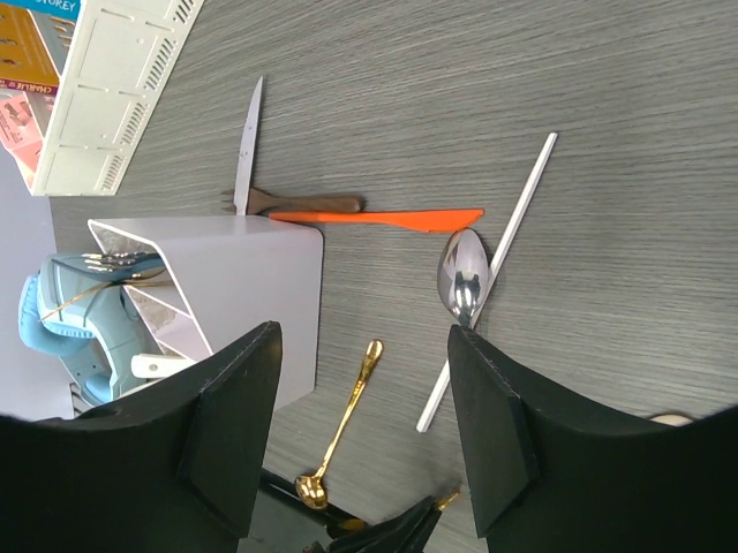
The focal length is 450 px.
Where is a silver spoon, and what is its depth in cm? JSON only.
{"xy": [462, 267], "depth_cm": 27.3}
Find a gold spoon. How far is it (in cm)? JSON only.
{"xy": [308, 486], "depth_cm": 40.3}
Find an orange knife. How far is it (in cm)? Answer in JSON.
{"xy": [444, 219], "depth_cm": 28.4}
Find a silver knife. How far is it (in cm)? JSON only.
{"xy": [247, 150], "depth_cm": 38.5}
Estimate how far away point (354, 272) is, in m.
0.34
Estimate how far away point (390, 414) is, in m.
0.34
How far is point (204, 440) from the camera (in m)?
0.08
